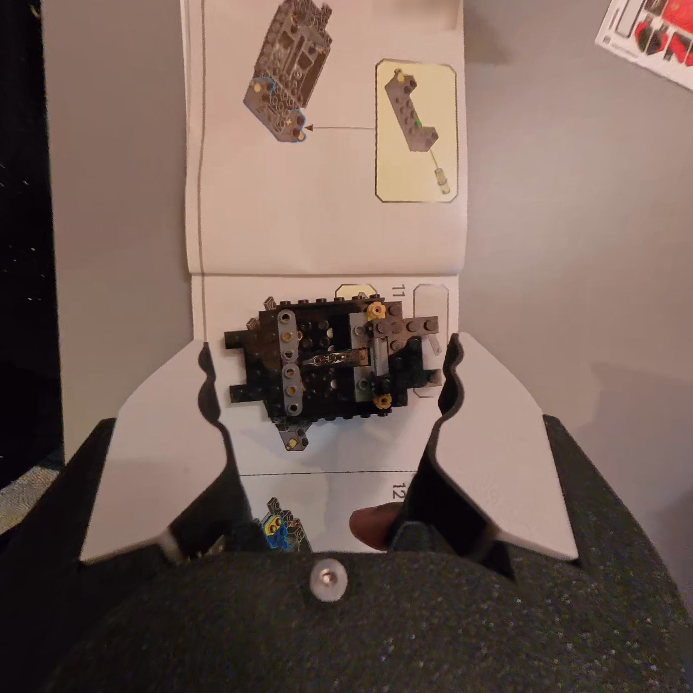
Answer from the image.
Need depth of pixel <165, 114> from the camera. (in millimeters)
152

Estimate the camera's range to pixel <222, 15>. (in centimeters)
15.3

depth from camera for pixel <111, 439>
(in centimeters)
7.5

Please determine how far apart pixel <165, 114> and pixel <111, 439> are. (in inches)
6.1

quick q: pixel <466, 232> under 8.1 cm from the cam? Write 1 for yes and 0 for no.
0

